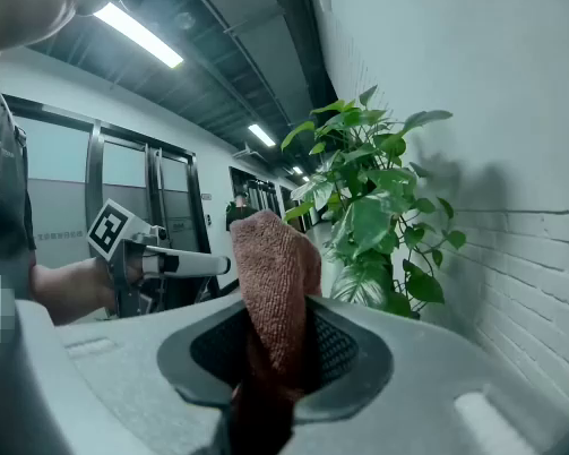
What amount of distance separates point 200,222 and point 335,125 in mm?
2670

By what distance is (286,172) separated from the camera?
5227mm

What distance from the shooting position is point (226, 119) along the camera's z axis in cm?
292.0

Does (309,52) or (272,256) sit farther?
(309,52)

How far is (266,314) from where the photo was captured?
0.269ft

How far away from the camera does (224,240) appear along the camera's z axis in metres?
3.113

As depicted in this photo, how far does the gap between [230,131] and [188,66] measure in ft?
6.120

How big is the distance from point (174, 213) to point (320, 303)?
275.2 cm

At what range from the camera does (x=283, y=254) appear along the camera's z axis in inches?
3.59

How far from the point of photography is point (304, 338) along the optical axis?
3.44 inches

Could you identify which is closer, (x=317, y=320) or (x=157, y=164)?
(x=317, y=320)

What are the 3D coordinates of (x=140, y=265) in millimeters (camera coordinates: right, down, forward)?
(-172, 50, 169)

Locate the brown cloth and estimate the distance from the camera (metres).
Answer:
[273,257], 0.091 metres

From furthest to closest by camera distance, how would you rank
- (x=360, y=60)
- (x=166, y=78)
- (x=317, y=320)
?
(x=166, y=78) > (x=360, y=60) > (x=317, y=320)

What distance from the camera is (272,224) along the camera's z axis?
0.324 ft

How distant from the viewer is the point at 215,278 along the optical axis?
9.042 feet

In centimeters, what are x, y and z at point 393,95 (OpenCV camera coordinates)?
(59.2, -68.4, 66.8)

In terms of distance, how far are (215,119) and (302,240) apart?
12.182ft
